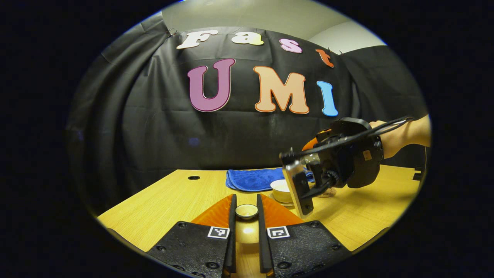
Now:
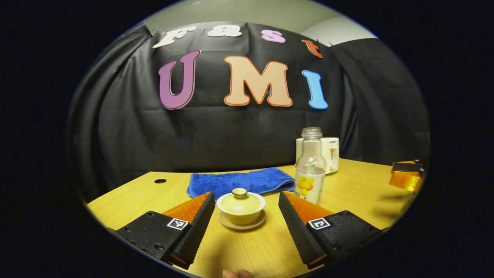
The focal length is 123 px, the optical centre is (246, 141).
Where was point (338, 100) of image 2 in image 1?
[346, 108]
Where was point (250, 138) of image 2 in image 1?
[274, 140]
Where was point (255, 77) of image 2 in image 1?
[280, 87]
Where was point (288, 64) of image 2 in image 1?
[306, 75]
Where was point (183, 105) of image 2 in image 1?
[217, 109]
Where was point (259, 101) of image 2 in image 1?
[283, 108]
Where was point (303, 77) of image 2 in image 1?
[318, 87]
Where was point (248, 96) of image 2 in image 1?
[274, 104]
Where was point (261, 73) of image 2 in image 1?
[284, 83]
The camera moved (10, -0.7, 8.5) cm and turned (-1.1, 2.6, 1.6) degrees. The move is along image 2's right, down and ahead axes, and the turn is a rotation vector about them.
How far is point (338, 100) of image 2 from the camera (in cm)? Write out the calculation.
In image 1: (346, 108)
Lens distortion: too large to triangulate
Estimated depth ≈ 63.4 cm
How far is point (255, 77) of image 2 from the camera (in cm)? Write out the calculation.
In image 1: (280, 87)
Lens distortion: too large to triangulate
Estimated depth ≈ 50.9 cm
